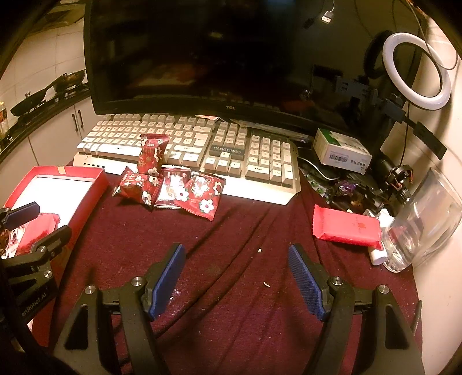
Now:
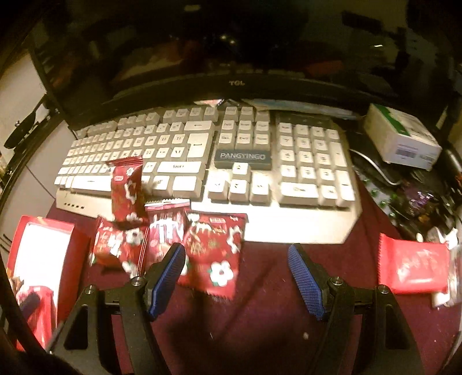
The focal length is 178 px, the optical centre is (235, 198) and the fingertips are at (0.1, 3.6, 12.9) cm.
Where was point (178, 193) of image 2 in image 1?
[185, 162]
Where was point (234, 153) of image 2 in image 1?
[222, 148]
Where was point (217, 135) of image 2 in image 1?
[213, 137]
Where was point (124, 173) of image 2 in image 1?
[155, 142]
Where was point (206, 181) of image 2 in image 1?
[203, 160]
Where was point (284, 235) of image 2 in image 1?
[246, 194]
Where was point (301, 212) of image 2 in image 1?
[258, 183]
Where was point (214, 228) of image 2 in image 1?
[207, 179]
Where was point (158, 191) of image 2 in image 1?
[173, 159]
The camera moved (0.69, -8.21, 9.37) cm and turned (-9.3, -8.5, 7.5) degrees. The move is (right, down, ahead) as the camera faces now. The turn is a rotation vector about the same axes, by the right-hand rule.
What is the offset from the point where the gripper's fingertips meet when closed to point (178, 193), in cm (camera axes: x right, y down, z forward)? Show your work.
In image 1: (185, 162)
Lens distortion: small
Corrected for the turn = (185, 162) rotated by (9.3, 8.5, -7.5) degrees = (205, 138)
Parallax in y = 138 − 193 = -55 px
Pixels from centre = 138 − 198 = -60 px
Depth = (focal length × move down − pixels from centre × move ahead) ÷ parallax = (178 × (-8.21) − (-60) × 9.37) ÷ (-55) = (-1461.38 − (-562.2)) ÷ (-55) = -899.18 ÷ (-55) = 16.3 cm
Right of the camera ≈ -5.4 cm
Down from the camera ≈ -0.4 cm
Offset = (right, down, depth) − fingertips = (-5.4, -0.4, 16.3) − (0.1, 3.6, 12.9) = (-5.5, -4.0, 3.4) cm
Would closing now pinch that exact spot? no
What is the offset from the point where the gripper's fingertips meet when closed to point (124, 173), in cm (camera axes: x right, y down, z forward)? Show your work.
In image 1: (155, 142)
Lens distortion: too large to triangulate
Depth ≈ 13.7 cm
Right of the camera ≈ -10.0 cm
Down from the camera ≈ -2.2 cm
Offset = (right, down, depth) − fingertips = (-10.0, -2.2, 13.7) − (0.1, 3.6, 12.9) = (-10.1, -5.8, 0.8) cm
Would closing now pinch that exact spot? no
